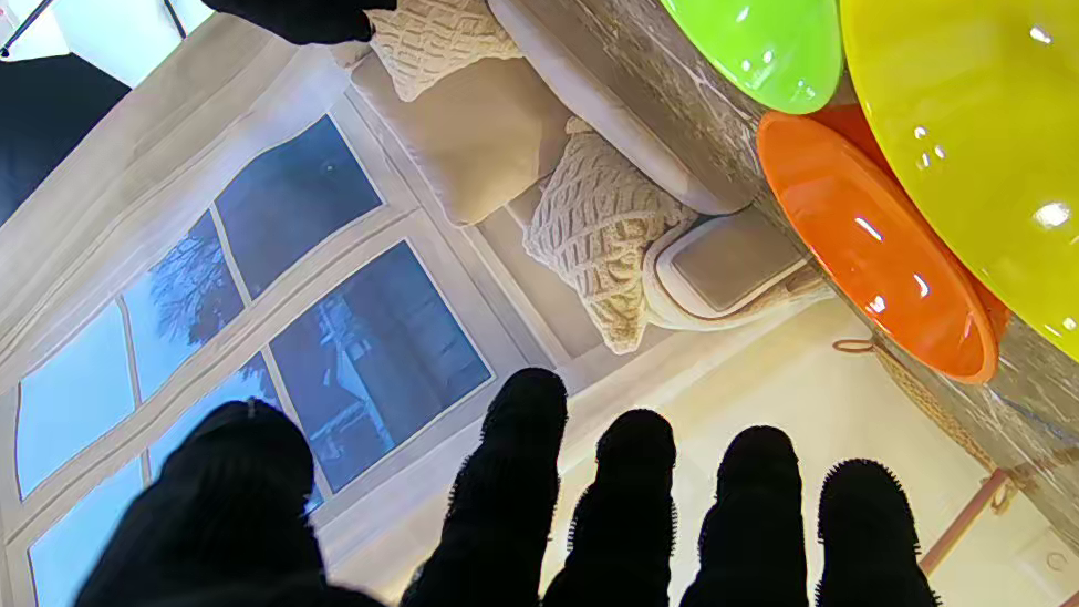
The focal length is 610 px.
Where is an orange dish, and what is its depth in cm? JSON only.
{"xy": [881, 246], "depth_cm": 29.3}
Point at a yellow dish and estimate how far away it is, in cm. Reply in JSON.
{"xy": [1059, 168], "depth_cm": 15.6}
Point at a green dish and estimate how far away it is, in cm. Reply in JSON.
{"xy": [738, 2], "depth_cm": 23.6}
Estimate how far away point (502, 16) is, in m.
0.828
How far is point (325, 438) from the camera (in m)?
0.640
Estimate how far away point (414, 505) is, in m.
0.577
